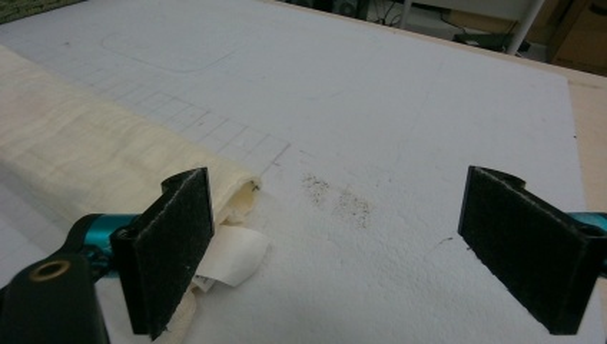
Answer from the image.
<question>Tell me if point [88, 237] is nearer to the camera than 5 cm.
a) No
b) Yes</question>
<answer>a</answer>
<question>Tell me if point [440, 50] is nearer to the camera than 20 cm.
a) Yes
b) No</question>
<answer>b</answer>
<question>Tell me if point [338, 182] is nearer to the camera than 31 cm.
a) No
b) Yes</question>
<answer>b</answer>
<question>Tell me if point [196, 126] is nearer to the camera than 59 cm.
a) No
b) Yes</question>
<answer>b</answer>
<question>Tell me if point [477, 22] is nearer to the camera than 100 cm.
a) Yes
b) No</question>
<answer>b</answer>
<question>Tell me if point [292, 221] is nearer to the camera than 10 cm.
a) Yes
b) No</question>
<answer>b</answer>
